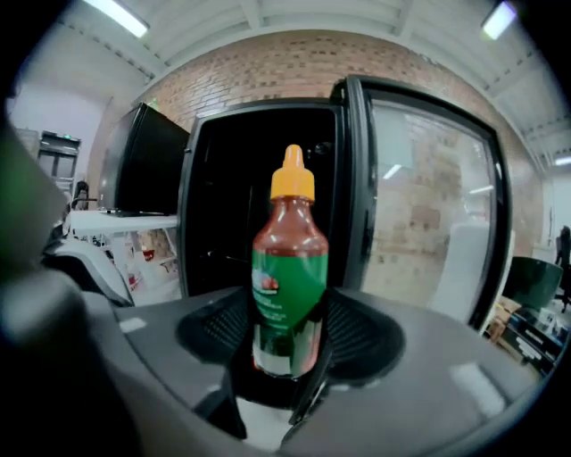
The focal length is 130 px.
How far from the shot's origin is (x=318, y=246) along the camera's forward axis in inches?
3.12

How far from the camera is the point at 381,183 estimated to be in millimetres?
546

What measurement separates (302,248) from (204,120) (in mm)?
390

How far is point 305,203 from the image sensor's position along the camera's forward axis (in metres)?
0.091

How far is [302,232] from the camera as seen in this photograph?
80 mm

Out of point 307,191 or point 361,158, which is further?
point 361,158

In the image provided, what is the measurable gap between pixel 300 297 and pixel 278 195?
0.067m

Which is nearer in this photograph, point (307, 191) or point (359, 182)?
point (307, 191)

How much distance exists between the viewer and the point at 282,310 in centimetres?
7.4

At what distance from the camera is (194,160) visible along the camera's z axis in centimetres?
26.4

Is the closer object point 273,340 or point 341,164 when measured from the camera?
point 273,340

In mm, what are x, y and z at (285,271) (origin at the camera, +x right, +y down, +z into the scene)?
(-1, 26, 73)

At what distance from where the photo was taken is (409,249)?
536 millimetres

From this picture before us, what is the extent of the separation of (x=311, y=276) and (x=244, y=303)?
0.048 metres

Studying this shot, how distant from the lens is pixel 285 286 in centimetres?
7.3

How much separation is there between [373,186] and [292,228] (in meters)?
0.138

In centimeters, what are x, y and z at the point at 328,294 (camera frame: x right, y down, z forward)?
(2.8, 4.6, 8.2)

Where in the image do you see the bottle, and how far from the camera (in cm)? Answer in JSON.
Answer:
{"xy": [288, 260], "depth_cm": 7.3}
